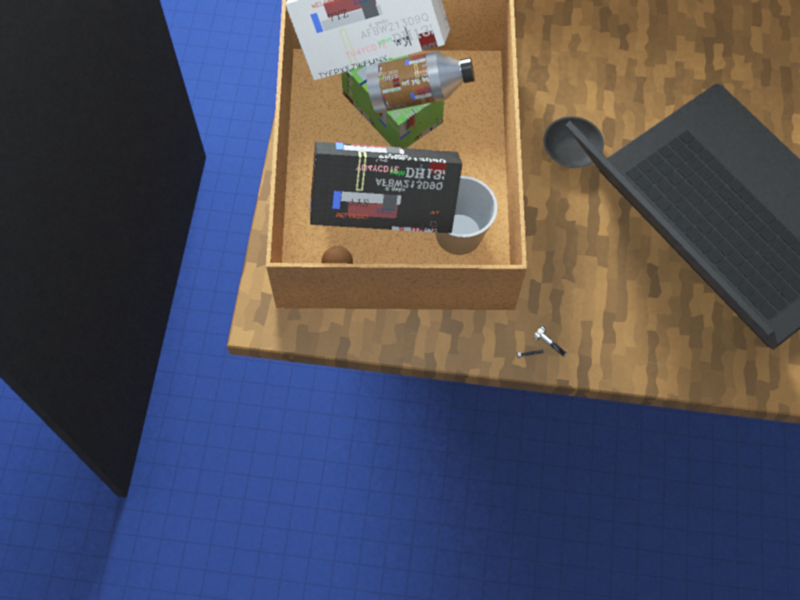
1. From where this photo was taken, how far away is the laptop at column 720, row 204?
1: 1.38 m
2: 2.32 m
1
2. Estimate the distance from the camera to the bolt at column 549, row 341.
1: 1.30 m
2: 2.03 m
1
3. please estimate depth for the bottle at column 416, row 80
1: 2.61 m
2: 1.30 m
3: 10.61 m
4: 5.27 m
2
4. i need the depth for the cup at column 469, row 217
1: 1.37 m
2: 2.72 m
1
5. How far from the bolt at column 549, row 341 is the cup at column 469, row 217?
1: 0.10 m
2: 0.20 m
2
6. What is the true 3D distance from the laptop at column 720, row 204 to the spot at pixel column 30, row 30?
1: 1.45 m
2: 0.95 m
2
7. So how far away from us is the spot at pixel column 58, row 596 in this picture?
1: 2.08 m
2: 1.05 m
3: 0.53 m
1
